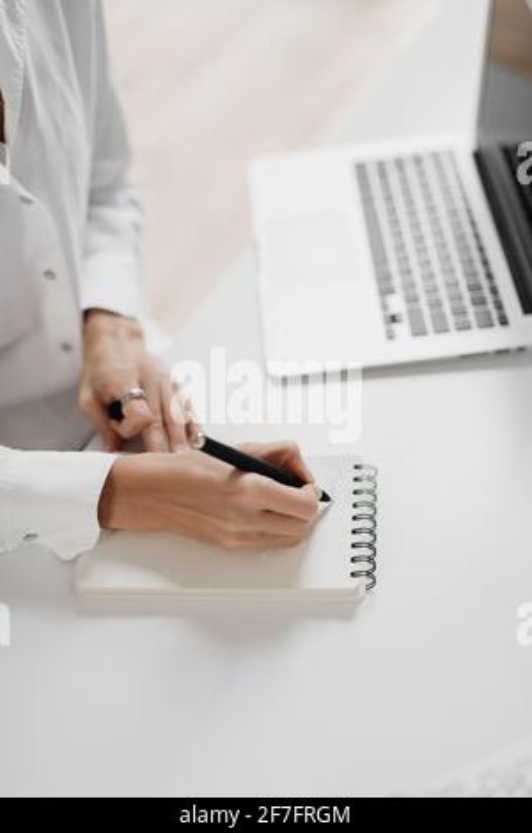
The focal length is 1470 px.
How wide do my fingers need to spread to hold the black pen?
1.2 cm

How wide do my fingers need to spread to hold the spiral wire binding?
1.8 cm

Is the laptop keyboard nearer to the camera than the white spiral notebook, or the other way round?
the white spiral notebook

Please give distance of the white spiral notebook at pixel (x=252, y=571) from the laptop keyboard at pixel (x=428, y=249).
35.8 cm

